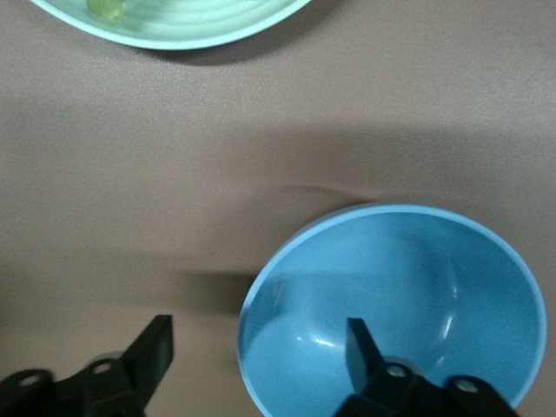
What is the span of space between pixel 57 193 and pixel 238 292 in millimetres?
119

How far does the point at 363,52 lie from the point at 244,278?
0.139m

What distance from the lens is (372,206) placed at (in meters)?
0.137

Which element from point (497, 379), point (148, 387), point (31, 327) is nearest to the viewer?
point (148, 387)

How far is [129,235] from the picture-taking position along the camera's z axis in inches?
7.73

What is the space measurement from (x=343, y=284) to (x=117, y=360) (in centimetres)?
12.4

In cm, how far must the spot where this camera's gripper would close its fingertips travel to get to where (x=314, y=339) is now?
4.8

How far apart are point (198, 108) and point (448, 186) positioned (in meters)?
0.141

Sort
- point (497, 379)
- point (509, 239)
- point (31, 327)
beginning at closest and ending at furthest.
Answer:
point (497, 379)
point (509, 239)
point (31, 327)

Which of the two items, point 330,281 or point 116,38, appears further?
point 330,281

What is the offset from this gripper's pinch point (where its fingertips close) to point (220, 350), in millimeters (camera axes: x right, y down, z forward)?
(-29, 27, 52)

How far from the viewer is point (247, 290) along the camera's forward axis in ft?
0.670

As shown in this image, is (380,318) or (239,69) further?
(380,318)

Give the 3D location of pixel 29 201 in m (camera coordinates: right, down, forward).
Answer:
(-0.145, -0.006, 0.192)

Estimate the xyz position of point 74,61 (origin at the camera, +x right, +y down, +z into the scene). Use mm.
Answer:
(-106, -77, 171)

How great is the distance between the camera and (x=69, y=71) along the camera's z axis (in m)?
0.172

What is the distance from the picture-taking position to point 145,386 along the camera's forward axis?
12.3cm

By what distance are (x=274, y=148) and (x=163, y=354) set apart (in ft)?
0.366

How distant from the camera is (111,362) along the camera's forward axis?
112mm

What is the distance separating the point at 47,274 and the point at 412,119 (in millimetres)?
231

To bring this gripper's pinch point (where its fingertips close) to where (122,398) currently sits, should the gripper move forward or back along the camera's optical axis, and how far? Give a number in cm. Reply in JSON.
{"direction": "back", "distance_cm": 7.7}

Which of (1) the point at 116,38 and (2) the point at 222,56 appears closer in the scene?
(1) the point at 116,38

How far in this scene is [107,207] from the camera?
192mm

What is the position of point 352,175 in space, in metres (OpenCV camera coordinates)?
(0.039, -0.020, 0.183)

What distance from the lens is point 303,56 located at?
0.167 m

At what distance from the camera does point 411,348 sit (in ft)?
0.651

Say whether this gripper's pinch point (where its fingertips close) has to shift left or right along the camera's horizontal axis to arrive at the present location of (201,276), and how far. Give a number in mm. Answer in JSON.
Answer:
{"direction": "left", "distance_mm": 37}
